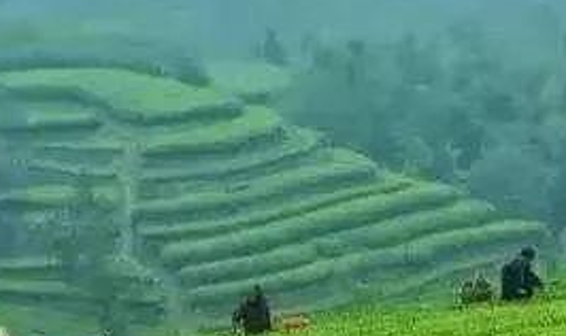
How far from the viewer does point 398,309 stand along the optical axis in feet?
108

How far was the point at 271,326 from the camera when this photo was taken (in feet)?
92.9

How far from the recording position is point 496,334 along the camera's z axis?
19923 millimetres

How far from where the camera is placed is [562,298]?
1072 inches
